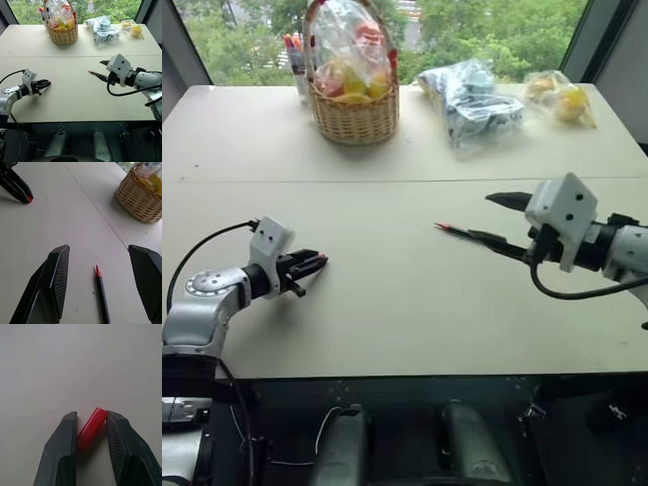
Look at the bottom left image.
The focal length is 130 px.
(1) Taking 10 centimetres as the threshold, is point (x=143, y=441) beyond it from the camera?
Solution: no
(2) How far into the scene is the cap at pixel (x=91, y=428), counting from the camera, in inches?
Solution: 3 inches
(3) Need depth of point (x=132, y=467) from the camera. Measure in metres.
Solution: 0.06 metres
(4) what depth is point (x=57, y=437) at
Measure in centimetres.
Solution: 7 centimetres
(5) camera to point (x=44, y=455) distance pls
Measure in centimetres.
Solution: 6 centimetres
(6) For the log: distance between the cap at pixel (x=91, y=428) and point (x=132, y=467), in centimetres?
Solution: 3 centimetres
